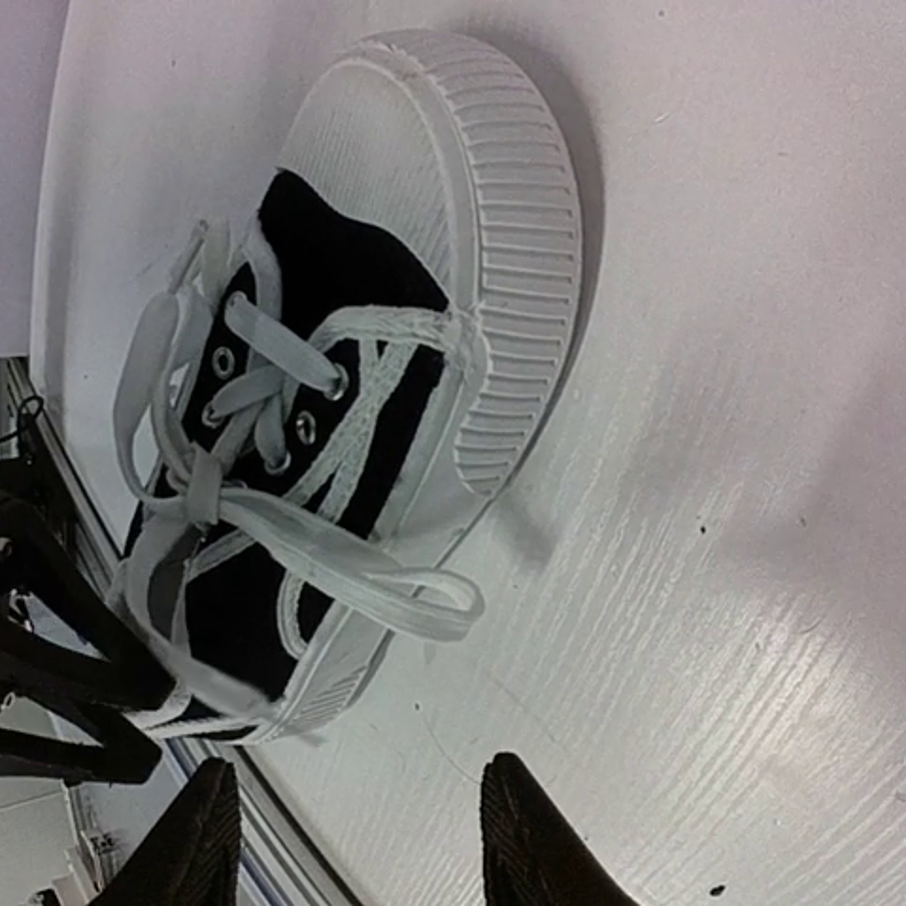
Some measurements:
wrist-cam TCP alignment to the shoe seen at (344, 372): 1 centimeter to the left, 4 centimeters up
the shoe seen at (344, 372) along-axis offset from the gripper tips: 8 centimeters
